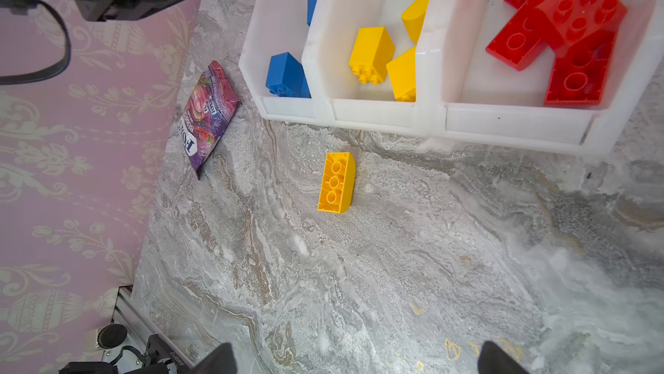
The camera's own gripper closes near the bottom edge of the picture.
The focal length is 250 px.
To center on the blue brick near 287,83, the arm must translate left.
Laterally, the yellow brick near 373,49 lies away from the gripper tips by 19 millimeters right.
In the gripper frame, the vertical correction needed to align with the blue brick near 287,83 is 88 millimeters up.
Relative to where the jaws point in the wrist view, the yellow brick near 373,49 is 118 millimeters up.
